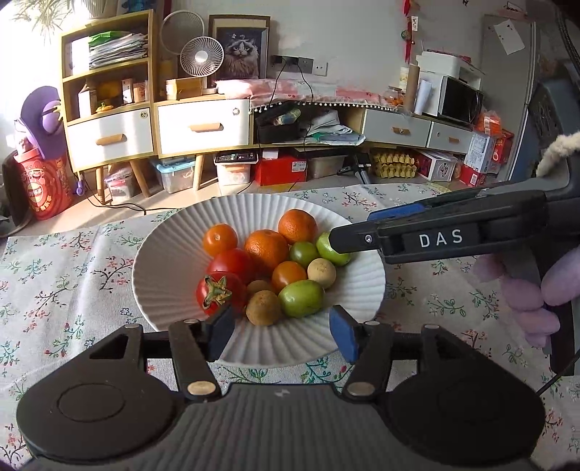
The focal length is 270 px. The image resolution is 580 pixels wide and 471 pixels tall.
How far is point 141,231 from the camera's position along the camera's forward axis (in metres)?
0.297

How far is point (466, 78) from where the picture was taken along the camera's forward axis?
3.510ft

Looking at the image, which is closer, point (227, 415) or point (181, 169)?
point (227, 415)

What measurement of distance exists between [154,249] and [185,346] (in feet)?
0.523

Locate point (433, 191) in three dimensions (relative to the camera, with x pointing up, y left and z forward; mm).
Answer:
(106, -282, 438)

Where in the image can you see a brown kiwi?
(264, 307)

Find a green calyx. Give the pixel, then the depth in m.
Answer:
(217,294), 0.169 m

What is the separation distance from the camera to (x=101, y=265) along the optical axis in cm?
23.8

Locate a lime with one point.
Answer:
(328, 249)

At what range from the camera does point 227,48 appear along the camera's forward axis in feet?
3.112

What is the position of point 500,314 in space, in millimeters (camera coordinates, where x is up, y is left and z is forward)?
(-69, -229, 208)

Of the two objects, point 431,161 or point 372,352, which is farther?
point 431,161

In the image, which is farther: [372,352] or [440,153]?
[440,153]

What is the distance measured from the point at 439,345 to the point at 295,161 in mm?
1136

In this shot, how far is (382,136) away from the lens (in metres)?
1.179

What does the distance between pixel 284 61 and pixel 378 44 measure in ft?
1.924

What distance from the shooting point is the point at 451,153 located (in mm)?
1408

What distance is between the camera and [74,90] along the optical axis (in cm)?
67.5

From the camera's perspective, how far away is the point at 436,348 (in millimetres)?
73

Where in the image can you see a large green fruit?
(300,299)

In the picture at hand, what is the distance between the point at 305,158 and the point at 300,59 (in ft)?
1.731

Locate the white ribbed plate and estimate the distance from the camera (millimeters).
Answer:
(163, 268), 208 millimeters
